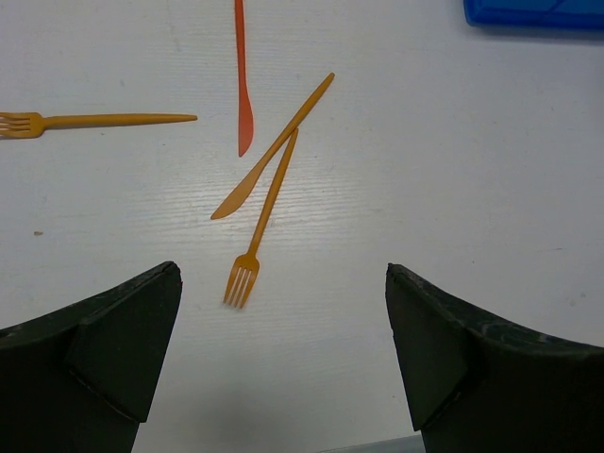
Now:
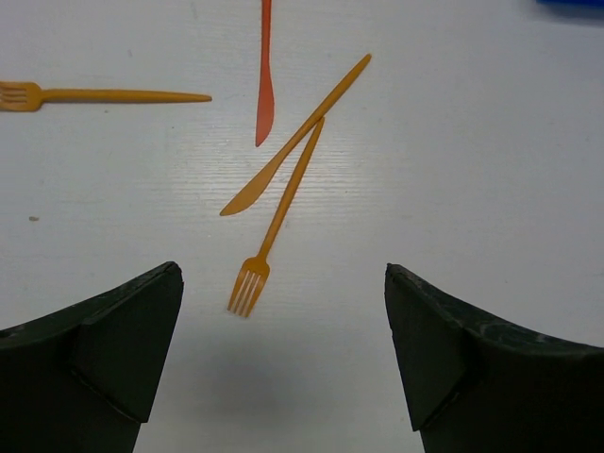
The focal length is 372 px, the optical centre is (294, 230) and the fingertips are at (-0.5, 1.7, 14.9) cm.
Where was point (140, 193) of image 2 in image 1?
[135, 204]
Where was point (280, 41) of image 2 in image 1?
[255, 66]
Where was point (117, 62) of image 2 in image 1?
[111, 91]
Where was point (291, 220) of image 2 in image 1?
[275, 219]
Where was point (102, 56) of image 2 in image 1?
[97, 86]
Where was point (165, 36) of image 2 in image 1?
[153, 67]
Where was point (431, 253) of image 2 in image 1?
[405, 241]
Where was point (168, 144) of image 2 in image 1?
[160, 160]
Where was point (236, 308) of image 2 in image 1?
[231, 301]
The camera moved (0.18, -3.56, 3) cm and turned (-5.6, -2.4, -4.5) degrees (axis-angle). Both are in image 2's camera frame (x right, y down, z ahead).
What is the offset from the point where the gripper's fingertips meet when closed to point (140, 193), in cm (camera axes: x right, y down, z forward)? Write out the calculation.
In image 1: (135, 204)
Lens distortion: small
Corrected for the turn = (135, 204) rotated by (5.6, 2.4, 4.5) degrees = (155, 156)
Shift in y = 156 − 193 = -37 px
Pixels from centre = 156 − 230 = -74 px
Depth = (focal length × move down − pixels from centre × move ahead) ÷ shift = (372 × (-3.56) − (-74) × 3) ÷ (-37) = (-1324.32 − (-222)) ÷ (-37) = -1102.32 ÷ (-37) = 29.8 cm
Right of the camera = (x − centre x) × depth ÷ focal length = (140 − 294) × 29.8 ÷ 372 = -12.3 cm
Down from the camera = (y − centre y) × depth ÷ focal length = (193 − 230) × 29.8 ÷ 372 = -3.0 cm
Offset = (right, down, depth) − fingertips = (-12.3, -3.0, 29.8) − (-0.5, 1.7, 14.9) = (-11.8, -4.7, 14.9) cm
Would closing now pinch that exact spot? no
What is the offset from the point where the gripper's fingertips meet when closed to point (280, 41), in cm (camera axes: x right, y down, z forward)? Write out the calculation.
In image 1: (255, 66)
Lens distortion: small
Corrected for the turn = (255, 66) rotated by (5.6, 2.4, 4.5) degrees = (284, 19)
Shift in y = 19 − 41 = -22 px
Pixels from centre = 19 − 230 = -211 px
Depth = (focal length × move down − pixels from centre × move ahead) ÷ shift = (372 × (-3.56) − (-211) × 3) ÷ (-22) = (-1324.32 − (-633)) ÷ (-22) = -691.32 ÷ (-22) = 31.4 cm
Right of the camera ≈ -1.2 cm
Down from the camera ≈ -16.1 cm
Offset = (right, down, depth) − fingertips = (-1.2, -16.1, 31.4) − (-0.5, 1.7, 14.9) = (-0.7, -17.8, 16.5) cm
Would closing now pinch that exact spot? no
